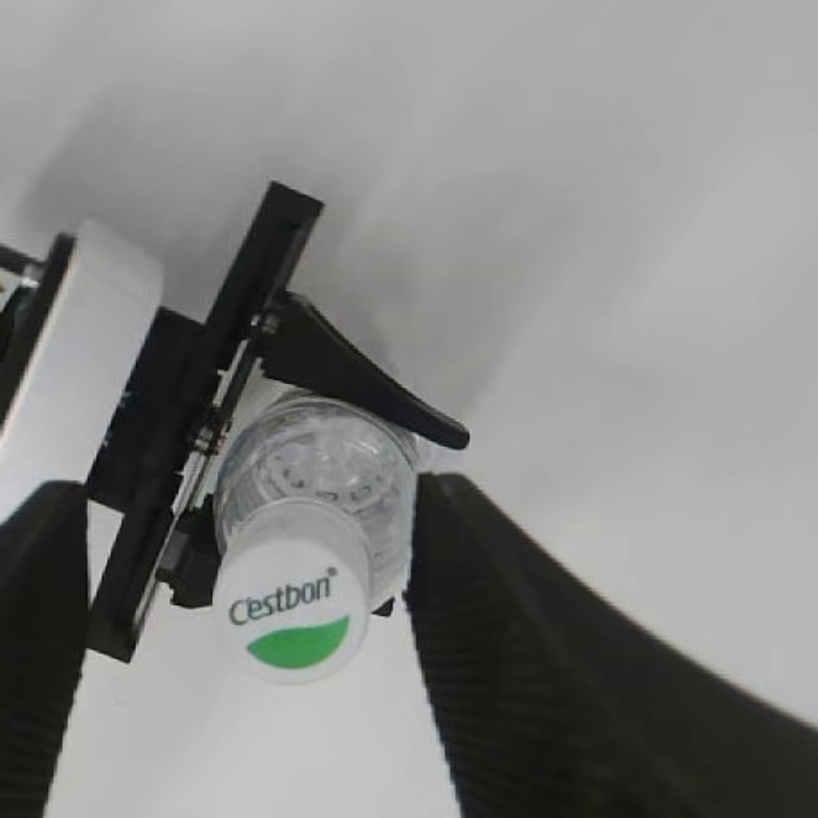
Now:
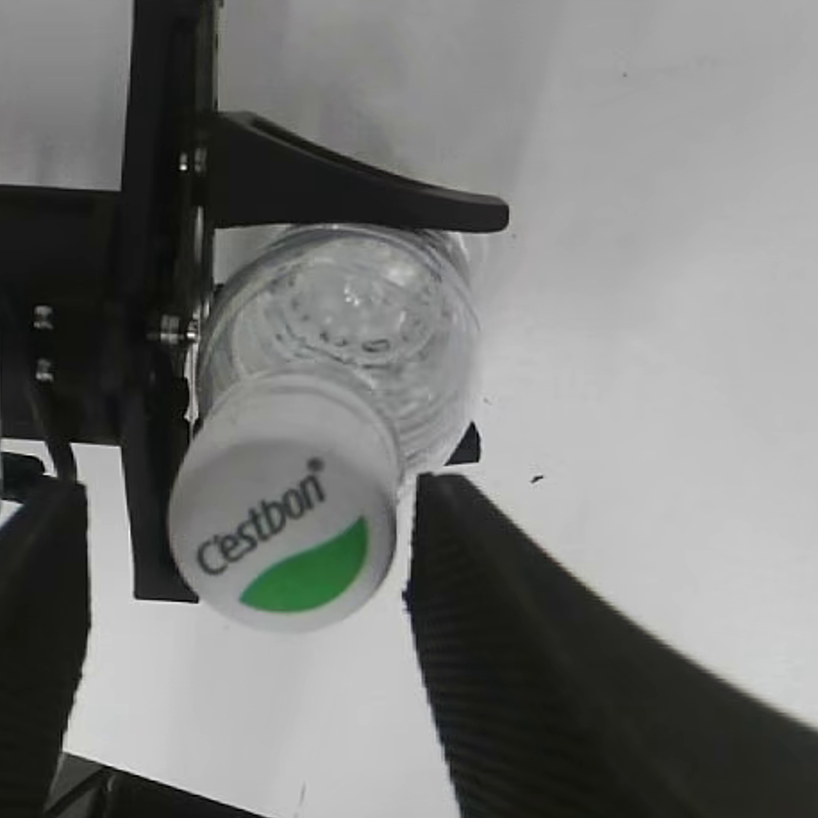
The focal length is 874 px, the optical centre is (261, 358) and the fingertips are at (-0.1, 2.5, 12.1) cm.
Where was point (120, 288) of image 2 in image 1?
[181, 396]
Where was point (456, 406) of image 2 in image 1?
[397, 567]
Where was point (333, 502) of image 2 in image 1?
[333, 600]
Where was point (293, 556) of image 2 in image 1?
[294, 628]
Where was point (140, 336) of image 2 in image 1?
[181, 436]
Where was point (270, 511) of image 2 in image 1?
[290, 592]
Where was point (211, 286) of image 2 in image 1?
[234, 417]
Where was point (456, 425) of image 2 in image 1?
[393, 582]
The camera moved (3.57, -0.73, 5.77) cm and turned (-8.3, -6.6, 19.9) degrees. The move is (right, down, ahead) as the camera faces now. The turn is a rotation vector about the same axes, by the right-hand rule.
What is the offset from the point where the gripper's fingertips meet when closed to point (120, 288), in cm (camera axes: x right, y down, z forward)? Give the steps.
In image 1: (181, 396)
Lens distortion: small
With the camera's turn undone = (181, 396) rotated by (8.3, 6.6, -19.9) degrees = (276, 279)
Disparity in x = 276 − 120 = 156 px
Pixels from centre = 276 − 261 = 15 px
Depth = (focal length × move right − pixels from centre × move ahead) ÷ disparity = (874 × 3.57 − 15 × 5.77) ÷ 156 = (3120.18 − 86.55) ÷ 156 = 3033.63 ÷ 156 = 19.4 cm
Right of the camera = (x − centre x) × depth ÷ focal length = (120 − 261) × 19.4 ÷ 874 = -3.1 cm
Down from the camera = (y − centre y) × depth ÷ focal length = (288 − 358) × 19.4 ÷ 874 = -1.6 cm
Offset = (right, down, depth) − fingertips = (-3.1, -1.6, 19.4) − (-0.1, 2.5, 12.1) = (-3.0, -4.1, 7.3) cm
Would closing now pinch that exact spot? no
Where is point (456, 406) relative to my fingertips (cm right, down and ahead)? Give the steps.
In image 1: (397, 567)
Lens distortion: small
With the camera's turn undone = (397, 567) rotated by (8.3, 6.6, -19.9) degrees = (539, 367)
Disparity in x = 539 − 456 = 83 px
Pixels from centre = 539 − 261 = 278 px
Depth = (focal length × move right − pixels from centre × move ahead) ÷ disparity = (874 × 3.57 − 278 × 5.77) ÷ 83 = (3120.18 − 1604.06) ÷ 83 = 1516.12 ÷ 83 = 18.3 cm
Right of the camera = (x − centre x) × depth ÷ focal length = (456 − 261) × 18.3 ÷ 874 = 4.1 cm
Down from the camera = (y − centre y) × depth ÷ focal length = (406 − 358) × 18.3 ÷ 874 = 1.0 cm
Offset = (right, down, depth) − fingertips = (4.1, 1.0, 18.3) − (-0.1, 2.5, 12.1) = (4.2, -1.5, 6.2) cm
Would closing now pinch that exact spot? no
